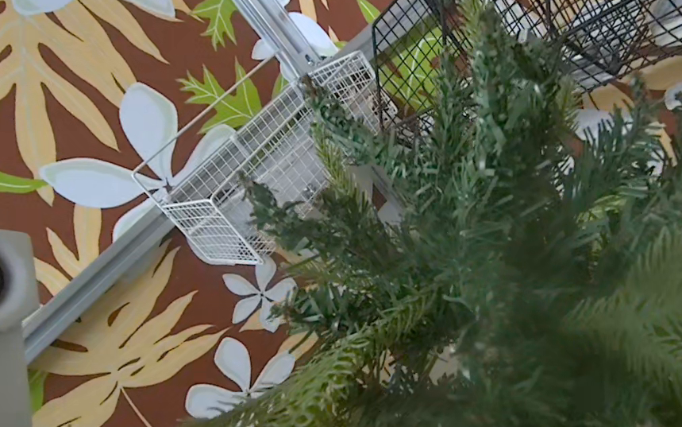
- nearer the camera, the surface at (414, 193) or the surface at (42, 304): surface at (414, 193)
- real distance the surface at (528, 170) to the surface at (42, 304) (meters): 0.612
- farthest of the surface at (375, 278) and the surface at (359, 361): surface at (375, 278)
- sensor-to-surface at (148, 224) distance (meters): 0.692
